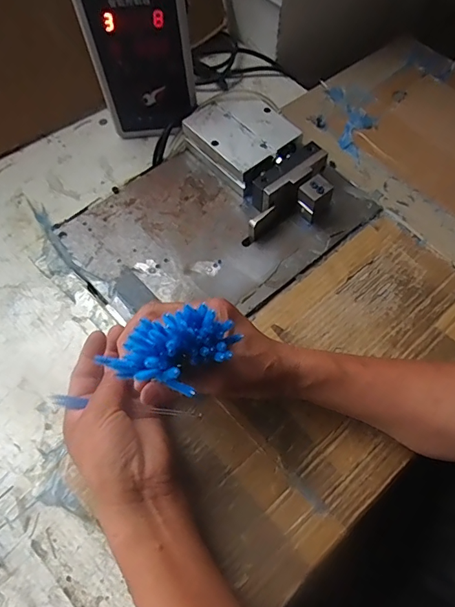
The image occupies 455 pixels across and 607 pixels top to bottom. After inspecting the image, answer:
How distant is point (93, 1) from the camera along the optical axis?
46.5 centimetres

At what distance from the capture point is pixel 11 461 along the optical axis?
16.08 inches

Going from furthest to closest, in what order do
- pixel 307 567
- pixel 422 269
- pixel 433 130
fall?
pixel 433 130, pixel 422 269, pixel 307 567

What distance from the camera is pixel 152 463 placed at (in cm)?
34.1

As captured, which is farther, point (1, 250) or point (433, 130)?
point (433, 130)

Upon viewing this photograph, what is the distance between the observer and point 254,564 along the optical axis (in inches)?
13.90

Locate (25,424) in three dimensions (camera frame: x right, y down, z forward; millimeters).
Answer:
(-193, 118, 426)

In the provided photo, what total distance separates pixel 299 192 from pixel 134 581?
404 millimetres

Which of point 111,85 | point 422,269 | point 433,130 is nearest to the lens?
point 422,269

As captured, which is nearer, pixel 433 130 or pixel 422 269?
pixel 422 269

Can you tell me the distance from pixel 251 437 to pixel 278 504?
64 mm

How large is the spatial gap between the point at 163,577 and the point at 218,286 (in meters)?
0.278

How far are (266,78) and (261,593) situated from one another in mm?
649

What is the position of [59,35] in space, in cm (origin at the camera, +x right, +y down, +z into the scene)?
(-19.6, -31.4, 56.0)

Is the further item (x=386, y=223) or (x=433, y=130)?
(x=433, y=130)

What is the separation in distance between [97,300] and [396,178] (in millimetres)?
393

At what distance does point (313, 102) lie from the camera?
0.617m

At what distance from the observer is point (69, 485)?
391 millimetres

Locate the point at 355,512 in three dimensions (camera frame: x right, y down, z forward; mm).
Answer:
(115, 186, 366)

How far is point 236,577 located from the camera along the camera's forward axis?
349 mm

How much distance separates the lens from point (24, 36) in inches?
21.23

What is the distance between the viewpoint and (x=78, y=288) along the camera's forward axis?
19.56 inches

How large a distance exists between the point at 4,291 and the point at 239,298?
25.9cm
